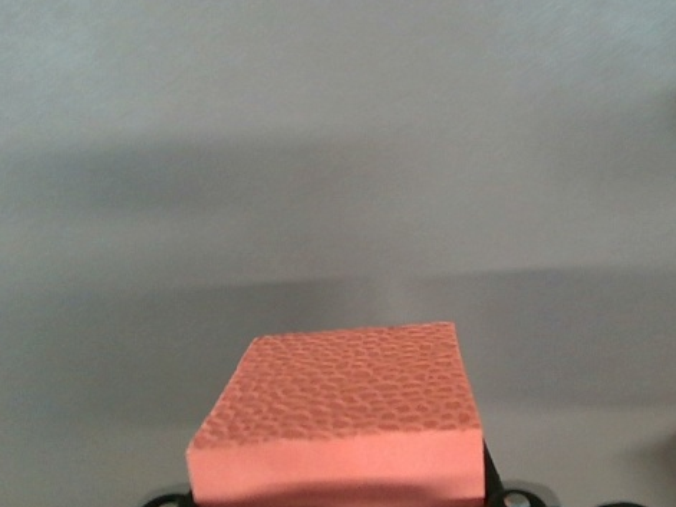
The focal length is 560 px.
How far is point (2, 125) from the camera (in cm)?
23.9
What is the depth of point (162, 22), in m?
0.226
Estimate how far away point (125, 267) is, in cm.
25.6
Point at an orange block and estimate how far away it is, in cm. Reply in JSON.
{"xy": [335, 460], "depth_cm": 10.9}
